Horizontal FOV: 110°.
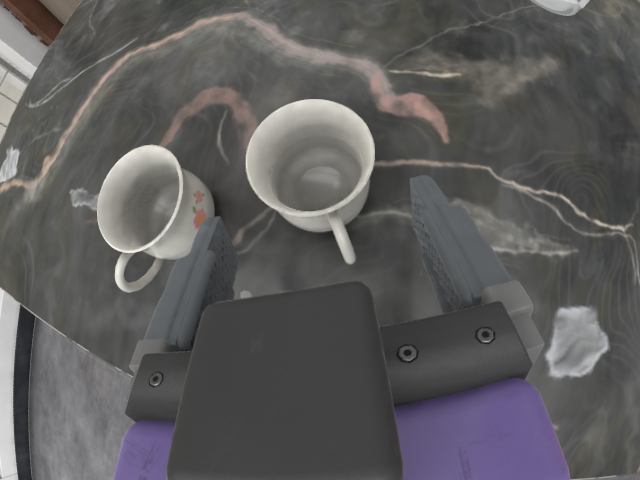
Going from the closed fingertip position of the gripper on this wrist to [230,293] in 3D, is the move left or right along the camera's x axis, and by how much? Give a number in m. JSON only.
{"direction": "left", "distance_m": 0.039}

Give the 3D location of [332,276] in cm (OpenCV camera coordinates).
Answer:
(0.8, 2.4, 22.2)

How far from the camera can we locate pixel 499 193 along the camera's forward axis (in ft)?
0.713

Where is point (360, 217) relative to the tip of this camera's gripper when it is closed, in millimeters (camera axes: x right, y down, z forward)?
(29, -6, 69)

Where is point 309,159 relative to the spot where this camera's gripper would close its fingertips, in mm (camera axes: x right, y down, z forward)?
(-7, -47, 71)

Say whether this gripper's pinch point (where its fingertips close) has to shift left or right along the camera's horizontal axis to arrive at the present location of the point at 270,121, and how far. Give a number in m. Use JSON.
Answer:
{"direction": "left", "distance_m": 0.027}

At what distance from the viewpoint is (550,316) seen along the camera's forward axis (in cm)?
19.6

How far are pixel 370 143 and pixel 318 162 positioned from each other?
0.230 ft

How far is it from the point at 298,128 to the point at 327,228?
0.209 feet

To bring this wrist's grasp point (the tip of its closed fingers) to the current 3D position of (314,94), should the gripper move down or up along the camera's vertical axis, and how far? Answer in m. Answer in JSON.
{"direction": "up", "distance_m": 0.108}

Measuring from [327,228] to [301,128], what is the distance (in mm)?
63

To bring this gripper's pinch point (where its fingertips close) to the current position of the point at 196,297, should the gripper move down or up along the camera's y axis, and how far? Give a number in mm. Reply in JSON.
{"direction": "down", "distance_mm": 30}

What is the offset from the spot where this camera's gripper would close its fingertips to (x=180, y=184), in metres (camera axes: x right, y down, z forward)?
(-0.078, -0.022, 0.018)

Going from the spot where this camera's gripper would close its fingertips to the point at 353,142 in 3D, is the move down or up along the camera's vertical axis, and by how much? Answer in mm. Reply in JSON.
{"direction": "up", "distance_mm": 48}

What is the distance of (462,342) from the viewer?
0.064 meters

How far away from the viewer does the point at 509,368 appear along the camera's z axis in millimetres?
56

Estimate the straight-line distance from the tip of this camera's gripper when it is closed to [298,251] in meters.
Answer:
0.074

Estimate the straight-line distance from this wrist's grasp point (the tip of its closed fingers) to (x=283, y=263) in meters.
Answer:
0.079

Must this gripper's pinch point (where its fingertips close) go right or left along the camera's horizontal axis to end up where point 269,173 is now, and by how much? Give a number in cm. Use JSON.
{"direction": "left", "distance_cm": 3.0}

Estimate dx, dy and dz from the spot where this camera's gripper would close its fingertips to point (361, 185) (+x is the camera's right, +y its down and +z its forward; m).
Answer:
(0.021, -0.018, 0.004)
